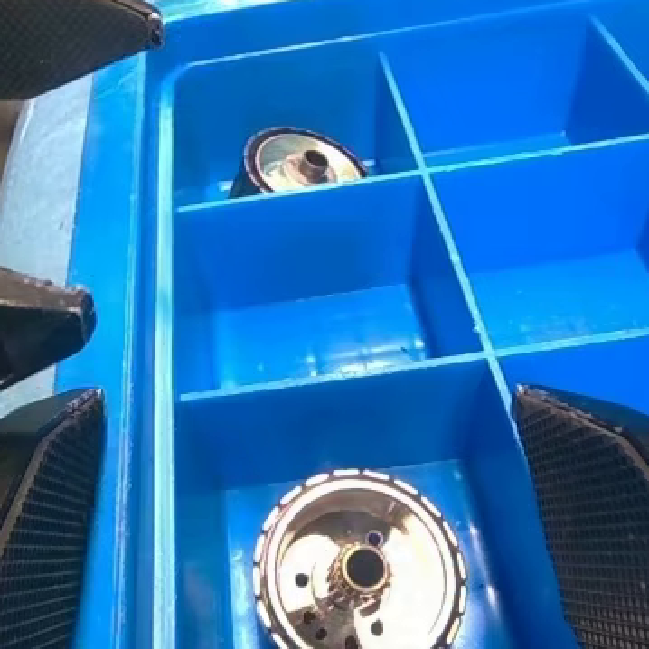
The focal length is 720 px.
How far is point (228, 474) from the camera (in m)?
0.159
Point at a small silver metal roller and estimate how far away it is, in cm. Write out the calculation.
Location: (360, 573)
Endpoints: (253, 577), (465, 577)
Size in pixels = 465 − 253 = 212 px
Physical size ≈ 4.1 cm
Depth = focal length × physical size / size in pixels = 720 × 4.1 / 212 = 13.9 cm
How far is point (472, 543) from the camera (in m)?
0.155
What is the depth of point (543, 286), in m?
0.191
